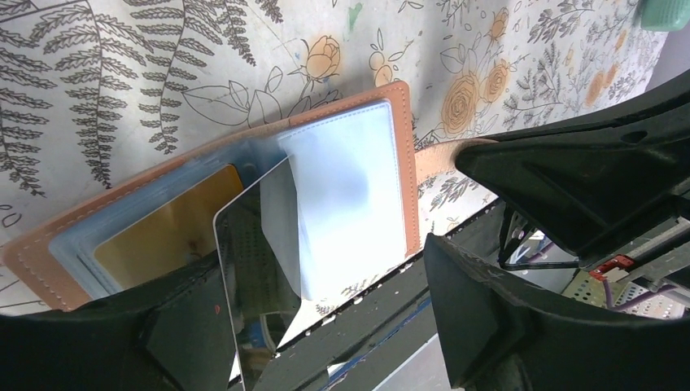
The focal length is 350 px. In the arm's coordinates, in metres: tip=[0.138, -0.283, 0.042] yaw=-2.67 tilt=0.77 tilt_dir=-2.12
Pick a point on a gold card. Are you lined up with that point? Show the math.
Gold card: at (168, 239)
Where the gripper would land if lowered vertically: (313, 223)
Offset right in the picture ~ -0.061 m
Offset up in the picture ~ 0.017 m (measured in the arm's xy plane; from this camera angle, the point appears below the landing spot)
Picture right, in the arm's axes = (cos(yaw), sin(yaw)) = (cos(-2.67), sin(-2.67)) = (-0.891, -0.454)
Picture up, in the arm's axes = (-sin(yaw), cos(yaw)) = (0.454, -0.891)
Move = offset right * picture right + offset up * picture up = -0.061 * (-0.891, -0.454) + 0.017 * (0.454, -0.891) = (0.062, 0.013) m
Target = tip + move = (0.138, -0.283) + (0.062, 0.013) = (0.200, -0.270) m
Distance to move = sqrt(0.062**2 + 0.013**2) = 0.063 m
Lined up (within 0.02 m)? 0.063 >= 0.02, so no
